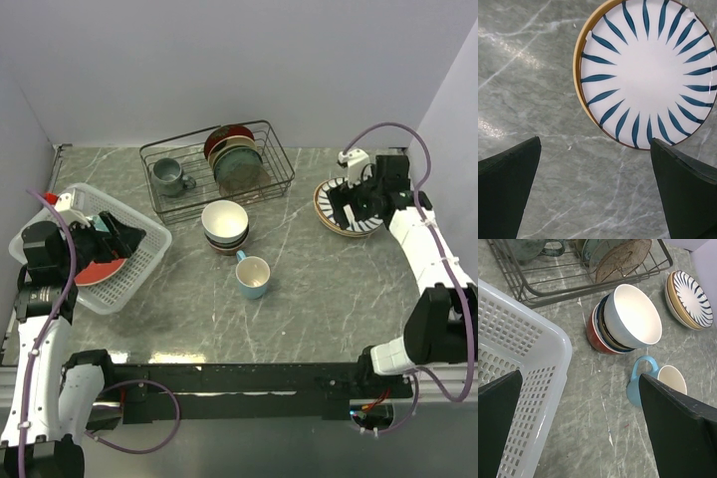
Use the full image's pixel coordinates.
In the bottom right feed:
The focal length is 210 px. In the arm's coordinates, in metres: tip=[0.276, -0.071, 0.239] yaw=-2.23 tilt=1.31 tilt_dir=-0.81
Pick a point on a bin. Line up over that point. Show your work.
Bin: pixel (515, 331)
Spot straight below the gripper: (522, 405)
Offset right in the image ≈ -0.027 m
Offset up in the image ≈ 0.104 m
Image right, in the arm's axes = (cos(yaw), sin(yaw)) = (cos(-2.23), sin(-2.23)) = (-0.612, -0.790)
Image up, in the arm's axes = (-sin(yaw), cos(yaw)) = (0.790, -0.612)
Move = offset right × image right + offset up × image up = -0.027 × (-0.612, -0.790) + 0.104 × (0.790, -0.612) = (0.099, -0.042) m
Goal = tip + move = (0.276, -0.071) + (0.099, -0.042) = (0.375, -0.113) m
Length of the move = √(0.099² + (-0.042)²) = 0.108 m
Lined up before moving (within 0.02 m)? 0.108 ≥ 0.02, so no
